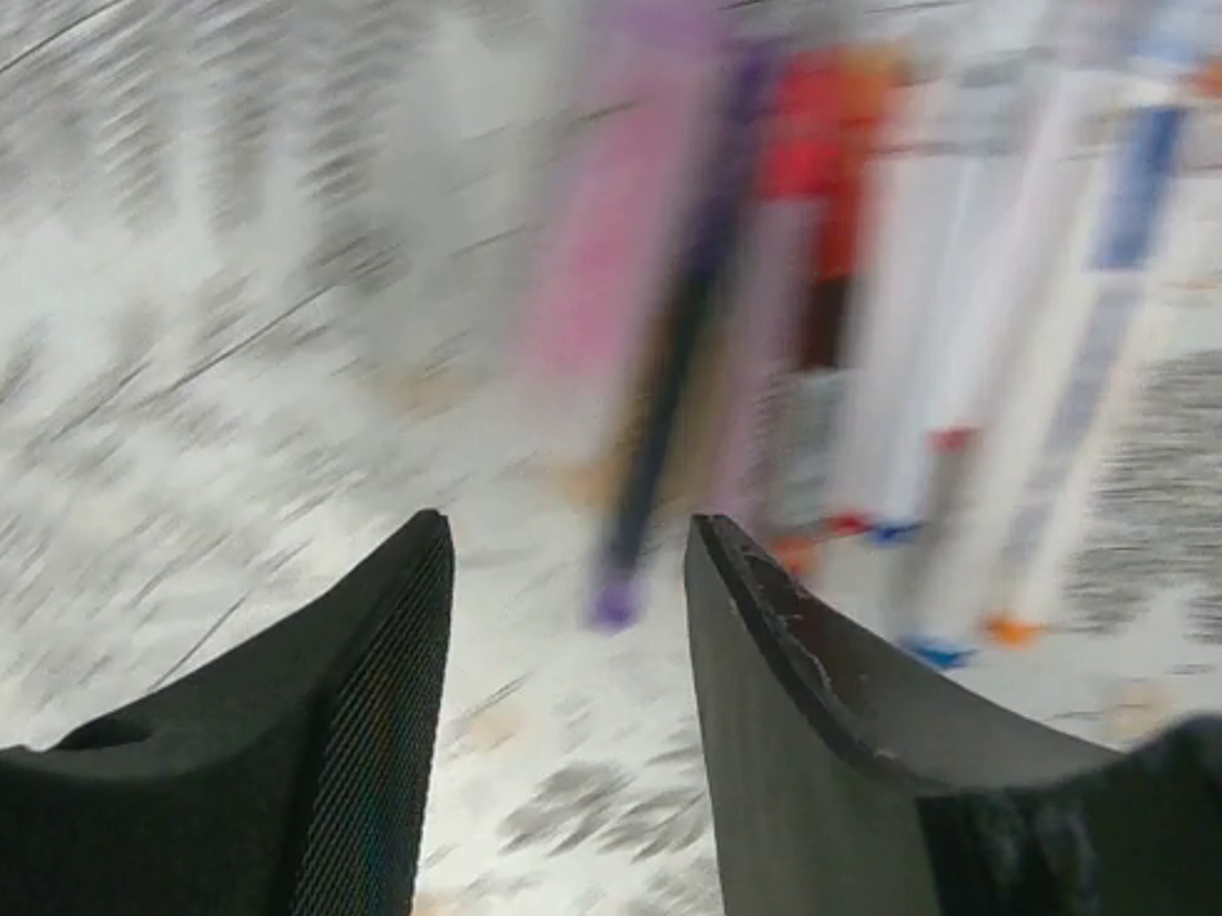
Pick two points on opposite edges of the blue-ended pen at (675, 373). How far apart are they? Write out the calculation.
True span ≈ 11.7 cm
Edges: (609, 626), (763, 43)
Apparent span = sqrt((763 - 609)^2 + (626 - 43)^2) = 603 px
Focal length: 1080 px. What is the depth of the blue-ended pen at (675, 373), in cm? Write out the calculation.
Depth = focal length * true span / apparent span = 1080 * 11.7 / 603 = 21.0 cm
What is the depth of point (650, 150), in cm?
19.5
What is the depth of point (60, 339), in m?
0.22
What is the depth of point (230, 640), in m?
0.23
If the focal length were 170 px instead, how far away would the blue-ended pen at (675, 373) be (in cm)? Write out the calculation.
Depth = focal length * true span / apparent span = 170 * 11.7 / 603 = 3.3 cm
